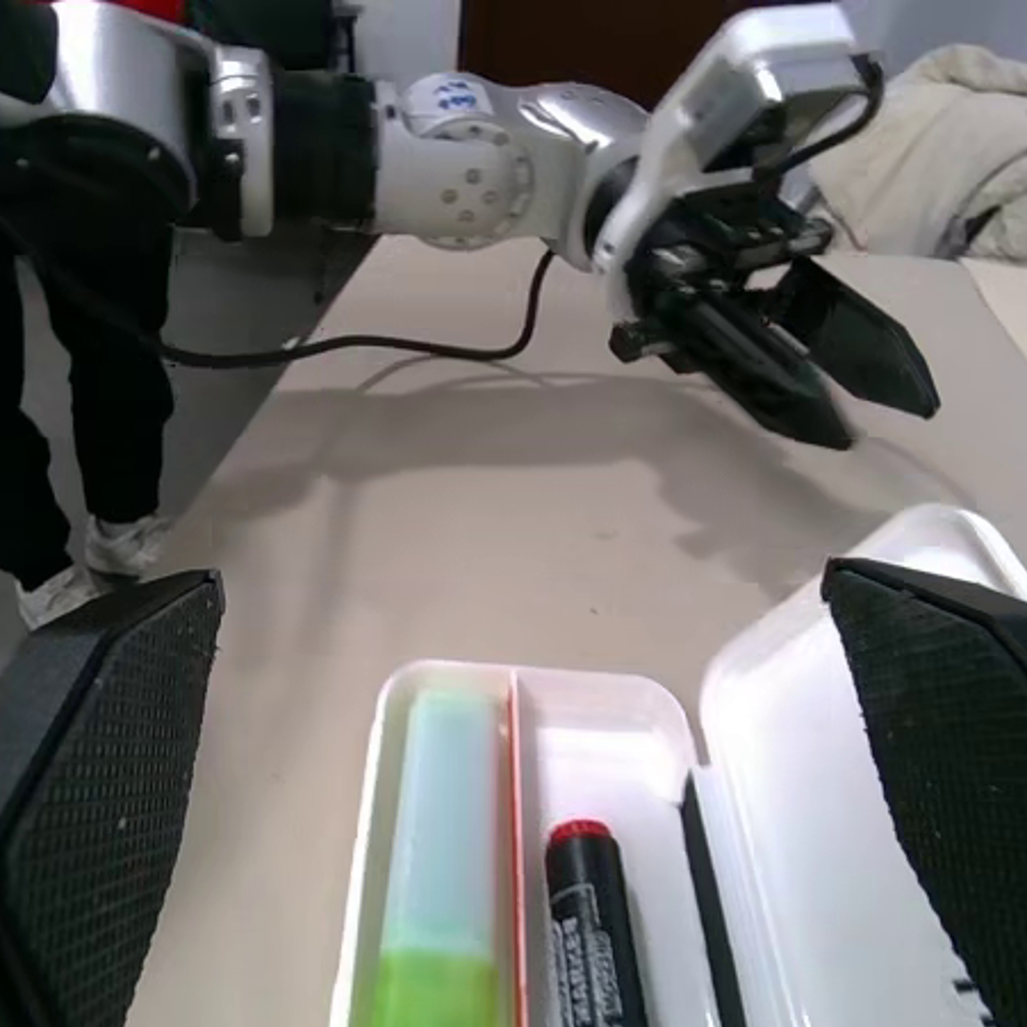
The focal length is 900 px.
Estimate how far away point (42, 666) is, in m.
0.072
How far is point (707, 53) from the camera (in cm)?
28.5
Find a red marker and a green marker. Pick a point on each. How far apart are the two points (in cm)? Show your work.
Red marker: pixel (593, 955), depth: about 21.0 cm
Green marker: pixel (442, 914), depth: about 21.3 cm
Difference in the image plane: about 3.6 cm
Depth difference = 21.3 - 21.0 = 0.3 cm
Total distance = sqrt(difference in the image plane^2 + depth difference^2) = sqrt(3.6^2 + 0.3^2) = 3.6 cm
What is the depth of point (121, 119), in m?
0.279
